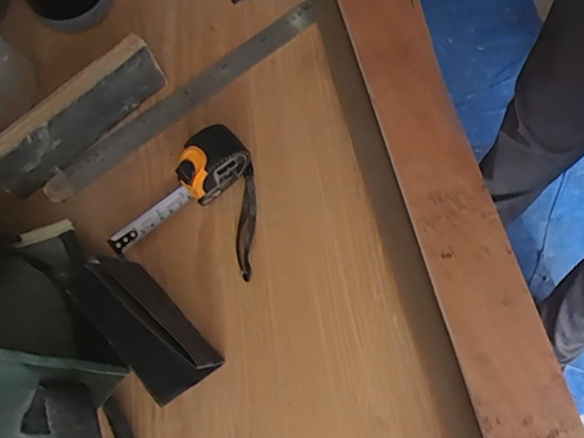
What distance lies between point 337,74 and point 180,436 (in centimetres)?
35.1

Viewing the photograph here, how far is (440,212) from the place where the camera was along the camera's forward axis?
39.5cm

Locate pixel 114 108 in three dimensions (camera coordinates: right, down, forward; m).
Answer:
(-0.165, -0.103, 0.446)

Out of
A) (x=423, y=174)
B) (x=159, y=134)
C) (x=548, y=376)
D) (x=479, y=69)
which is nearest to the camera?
(x=548, y=376)

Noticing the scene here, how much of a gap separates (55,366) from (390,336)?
24.2cm

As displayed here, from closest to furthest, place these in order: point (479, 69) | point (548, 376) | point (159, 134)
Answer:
point (548, 376)
point (159, 134)
point (479, 69)

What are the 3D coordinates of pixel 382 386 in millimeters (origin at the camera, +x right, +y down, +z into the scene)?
(72, 133, 373)

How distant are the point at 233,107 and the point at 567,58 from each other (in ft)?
1.273

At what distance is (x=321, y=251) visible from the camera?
1.349 feet

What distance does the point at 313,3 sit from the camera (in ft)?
1.617

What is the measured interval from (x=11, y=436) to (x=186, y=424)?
131 mm

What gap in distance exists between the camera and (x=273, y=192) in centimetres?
42.8

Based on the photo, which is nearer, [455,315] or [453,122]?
[455,315]

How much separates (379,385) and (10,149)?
359mm

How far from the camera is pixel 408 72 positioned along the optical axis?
0.442 metres

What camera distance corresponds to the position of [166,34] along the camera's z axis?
49.5 centimetres

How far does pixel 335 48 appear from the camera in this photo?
1.548 feet

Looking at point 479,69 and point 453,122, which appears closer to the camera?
point 453,122

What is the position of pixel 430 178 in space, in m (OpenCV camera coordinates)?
(0.120, -0.035, 0.404)

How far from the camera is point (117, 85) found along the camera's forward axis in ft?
1.407

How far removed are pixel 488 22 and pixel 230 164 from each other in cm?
112.9

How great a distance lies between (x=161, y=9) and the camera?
0.504 m

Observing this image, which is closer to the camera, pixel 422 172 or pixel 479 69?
pixel 422 172
